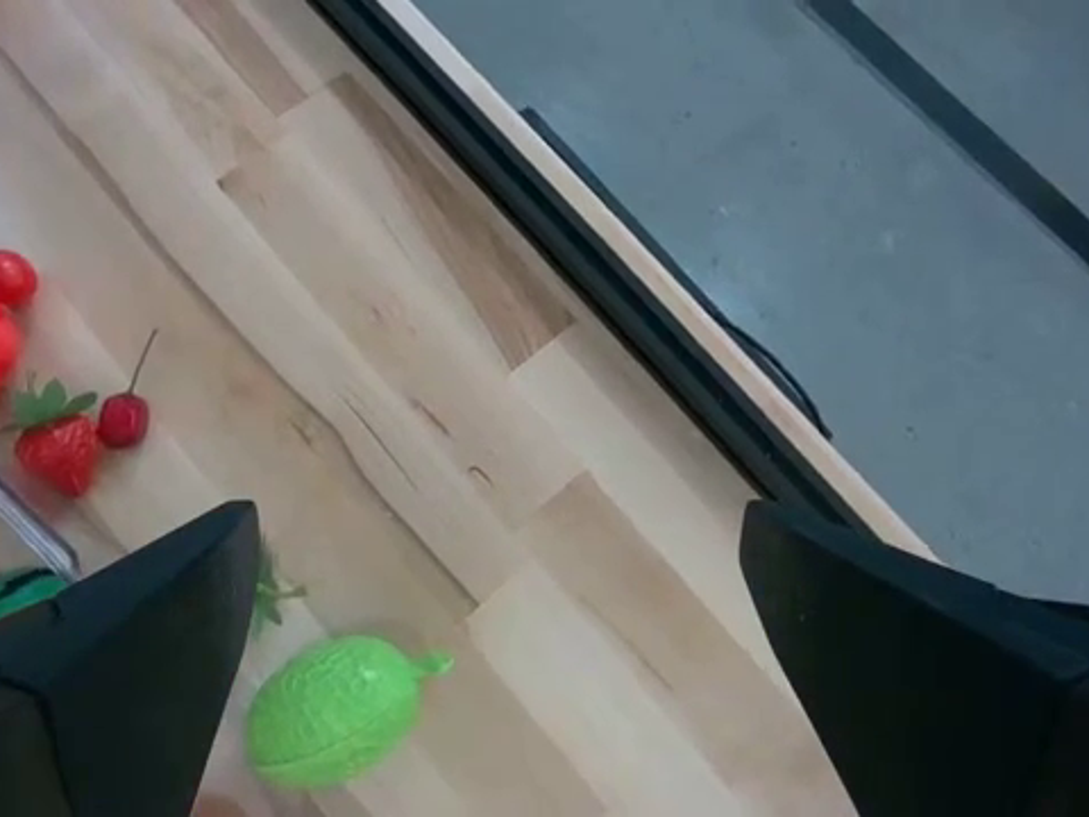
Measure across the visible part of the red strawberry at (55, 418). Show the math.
Real size ≈ 4.6 cm
Edge pixels: (54, 378), (59, 490)
Apparent size = √((59 − 54)² + (490 − 378)²) = 112 px
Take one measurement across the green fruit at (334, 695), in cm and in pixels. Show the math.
Real size ≈ 4.9 cm
Edge pixels: (294, 655), (389, 750)
Apparent size = √((389 − 294)² + (750 − 655)²) = 134 px
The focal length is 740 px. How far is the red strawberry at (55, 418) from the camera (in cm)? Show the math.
Depth = focal length × real size / apparent size = 740 × 4.6 / 112 = 30.4 cm
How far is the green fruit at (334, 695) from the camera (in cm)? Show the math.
Depth = focal length × real size / apparent size = 740 × 4.9 / 134 = 27.1 cm
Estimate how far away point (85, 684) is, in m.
0.062
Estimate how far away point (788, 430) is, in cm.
32.4
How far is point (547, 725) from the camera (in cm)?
30.6
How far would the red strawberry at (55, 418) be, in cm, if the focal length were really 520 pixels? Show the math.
Depth = focal length × real size / apparent size = 520 × 4.6 / 112 = 21.4 cm
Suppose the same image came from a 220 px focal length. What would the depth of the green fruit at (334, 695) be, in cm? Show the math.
Depth = focal length × real size / apparent size = 220 × 4.9 / 134 = 8.0 cm
